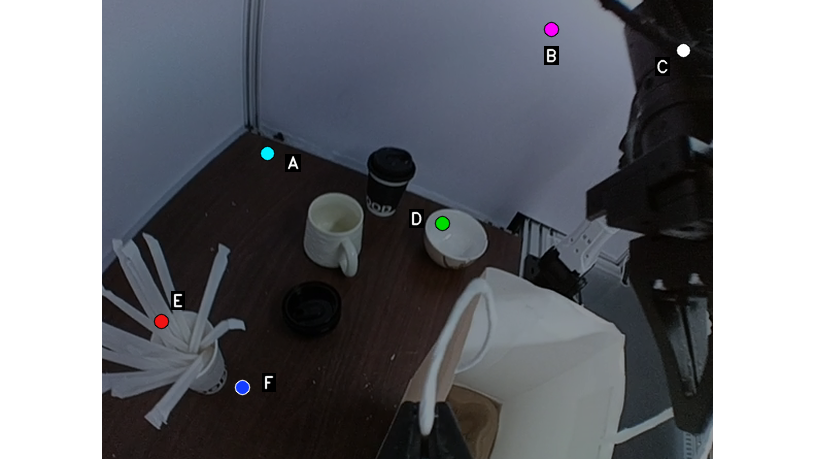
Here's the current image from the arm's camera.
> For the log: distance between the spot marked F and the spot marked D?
~44.0 centimetres.
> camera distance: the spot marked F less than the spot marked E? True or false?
False.
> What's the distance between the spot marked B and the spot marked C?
~51.1 centimetres.
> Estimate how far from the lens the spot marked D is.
~64.3 centimetres.
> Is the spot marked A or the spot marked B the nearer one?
The spot marked B.
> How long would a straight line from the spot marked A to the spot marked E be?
~49.8 centimetres.
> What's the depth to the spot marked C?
~10.2 centimetres.
